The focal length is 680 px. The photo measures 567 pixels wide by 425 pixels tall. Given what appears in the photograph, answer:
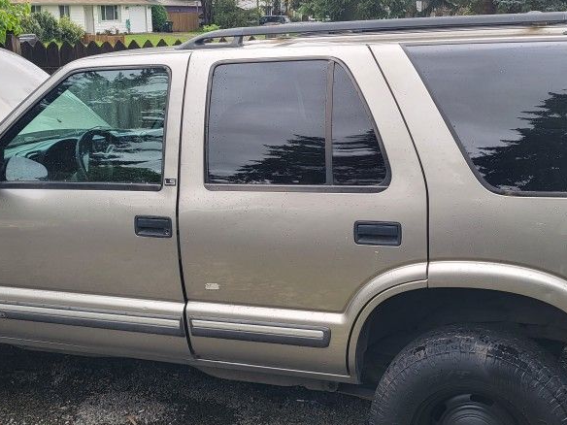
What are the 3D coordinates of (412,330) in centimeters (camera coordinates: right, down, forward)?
(58, 53, 305)

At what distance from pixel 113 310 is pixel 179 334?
353 millimetres

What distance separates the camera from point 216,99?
3.06m

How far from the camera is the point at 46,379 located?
13.5ft

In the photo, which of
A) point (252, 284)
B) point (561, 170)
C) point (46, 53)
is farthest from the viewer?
point (46, 53)

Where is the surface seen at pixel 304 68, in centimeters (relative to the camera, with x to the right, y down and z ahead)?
(9, -61, 291)

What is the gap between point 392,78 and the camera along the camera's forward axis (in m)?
2.75

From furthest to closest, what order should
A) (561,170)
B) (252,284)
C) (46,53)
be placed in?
(46,53) > (252,284) > (561,170)

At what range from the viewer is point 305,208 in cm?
282

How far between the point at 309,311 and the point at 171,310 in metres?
0.67

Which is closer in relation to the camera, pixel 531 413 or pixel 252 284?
pixel 531 413

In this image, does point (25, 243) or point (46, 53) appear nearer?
point (25, 243)

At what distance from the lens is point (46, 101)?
336 centimetres

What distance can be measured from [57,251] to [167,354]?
0.71 meters

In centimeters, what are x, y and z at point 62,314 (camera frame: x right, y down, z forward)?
(-107, 50, 335)

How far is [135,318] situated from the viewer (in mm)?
3208

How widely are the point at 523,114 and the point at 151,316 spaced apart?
6.07 ft

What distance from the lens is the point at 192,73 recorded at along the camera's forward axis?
10.2 feet

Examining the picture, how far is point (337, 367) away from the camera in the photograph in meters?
2.91

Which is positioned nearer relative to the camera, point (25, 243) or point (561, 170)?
point (561, 170)

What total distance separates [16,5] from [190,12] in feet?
180

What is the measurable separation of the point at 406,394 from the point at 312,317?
0.50 metres

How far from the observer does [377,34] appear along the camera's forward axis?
313 cm
